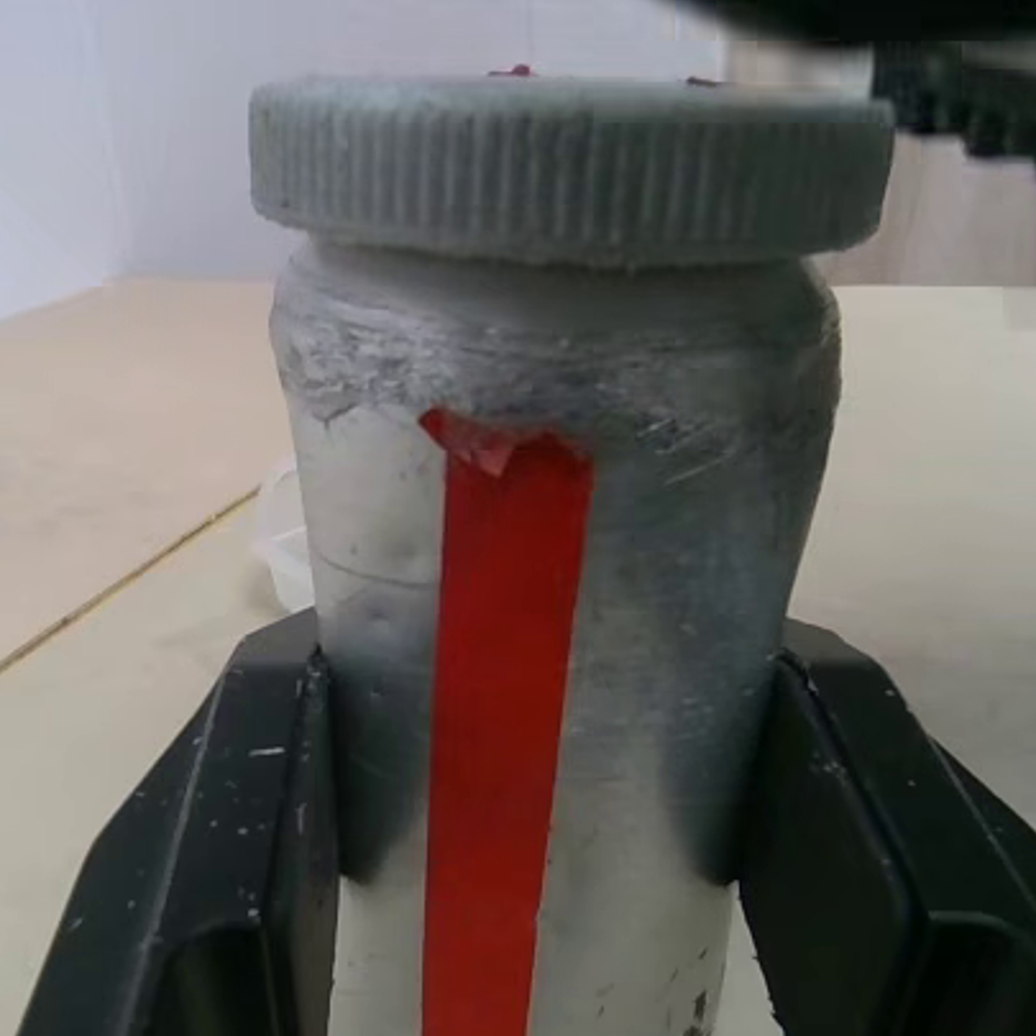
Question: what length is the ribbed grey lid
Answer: 4.2 cm.

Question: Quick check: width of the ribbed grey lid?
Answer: 1.1 cm.

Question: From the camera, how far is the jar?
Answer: 7.2 cm.

